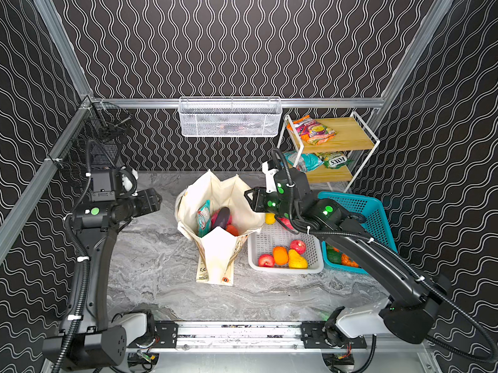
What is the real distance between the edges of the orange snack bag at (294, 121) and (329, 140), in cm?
14.9
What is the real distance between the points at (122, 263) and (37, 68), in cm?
70.2
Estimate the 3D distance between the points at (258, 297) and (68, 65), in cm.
106.8
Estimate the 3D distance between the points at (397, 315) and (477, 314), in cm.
37.2
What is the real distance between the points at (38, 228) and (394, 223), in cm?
123.5
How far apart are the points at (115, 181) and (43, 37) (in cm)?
58.3
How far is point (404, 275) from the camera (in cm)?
41.7
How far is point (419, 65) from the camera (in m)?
0.798
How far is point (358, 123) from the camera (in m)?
0.925
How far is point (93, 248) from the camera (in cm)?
43.1
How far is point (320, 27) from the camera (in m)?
0.773
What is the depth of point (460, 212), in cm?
63.6
